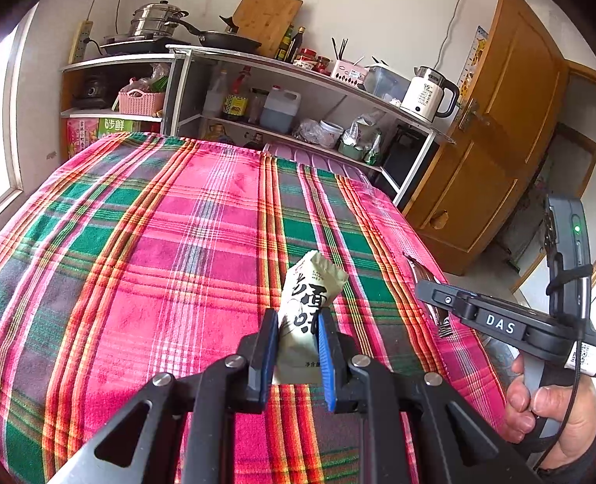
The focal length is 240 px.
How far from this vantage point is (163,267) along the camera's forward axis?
0.169m

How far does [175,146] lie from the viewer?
34.1cm

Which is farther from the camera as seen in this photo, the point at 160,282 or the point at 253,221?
the point at 253,221

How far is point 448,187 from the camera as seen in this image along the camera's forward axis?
1.014 m

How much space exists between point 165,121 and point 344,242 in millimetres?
864

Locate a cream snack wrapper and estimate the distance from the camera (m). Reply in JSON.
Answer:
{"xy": [309, 293], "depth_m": 0.114}

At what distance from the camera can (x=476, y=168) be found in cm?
93.8

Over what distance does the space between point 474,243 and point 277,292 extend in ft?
5.198

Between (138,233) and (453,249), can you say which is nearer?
(138,233)

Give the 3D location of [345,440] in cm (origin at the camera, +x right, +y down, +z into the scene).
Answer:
(3.1, 12.5, 11.0)

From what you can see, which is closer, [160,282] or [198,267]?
[160,282]

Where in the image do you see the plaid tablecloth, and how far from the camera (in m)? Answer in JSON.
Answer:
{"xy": [163, 238], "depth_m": 0.191}

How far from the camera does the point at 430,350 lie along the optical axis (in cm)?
19.0

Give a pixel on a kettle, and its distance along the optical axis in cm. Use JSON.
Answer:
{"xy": [426, 92], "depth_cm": 69.2}

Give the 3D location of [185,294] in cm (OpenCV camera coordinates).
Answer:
(-8.2, 3.8, 15.8)

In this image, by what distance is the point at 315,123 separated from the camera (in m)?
1.062

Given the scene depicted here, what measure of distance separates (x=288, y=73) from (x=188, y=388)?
1021 mm

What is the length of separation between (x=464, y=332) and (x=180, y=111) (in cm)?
107.9

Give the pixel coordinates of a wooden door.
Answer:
[494,133]

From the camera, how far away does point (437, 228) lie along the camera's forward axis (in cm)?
117.4

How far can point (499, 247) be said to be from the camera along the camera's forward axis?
7.545 feet
